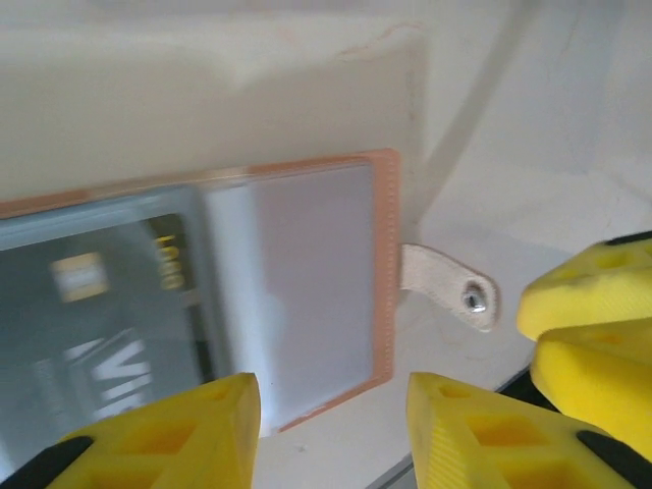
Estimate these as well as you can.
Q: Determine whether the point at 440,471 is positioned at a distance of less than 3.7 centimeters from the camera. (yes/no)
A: No
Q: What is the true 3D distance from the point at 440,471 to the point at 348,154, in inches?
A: 4.4 inches
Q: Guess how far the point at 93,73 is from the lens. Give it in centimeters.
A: 9.8 centimeters
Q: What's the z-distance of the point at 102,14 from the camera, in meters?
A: 0.096 meters
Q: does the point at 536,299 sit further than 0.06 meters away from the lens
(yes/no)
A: Yes
